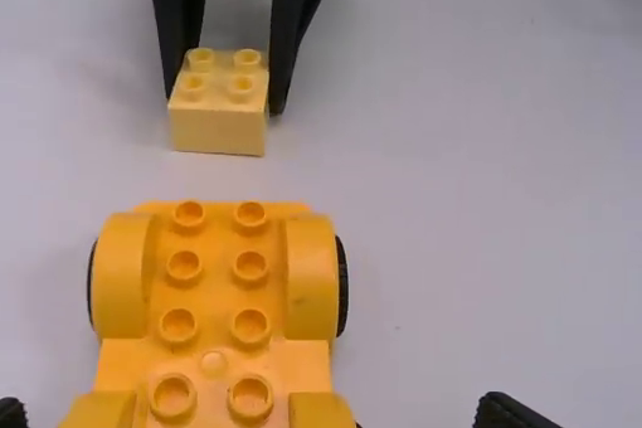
Q1. Right or left — which way should the gripper go to back away from the dark wheel @ column 344, row 296?
A1. left

Q2. The dark wheel @ column 344, row 296 is the destination. Which way should the pale yellow block @ column 218, row 101 be pushed: left or right?
A2. right

Q3. Considering only the vertical axis of the image, is the pale yellow block @ column 218, row 101 down or up from the dark wheel @ column 344, row 296?
A3. up

Q4. Would the fingertips move past the pale yellow block @ column 218, row 101 with the gripper advancing 0.04 metres?
A4. nope

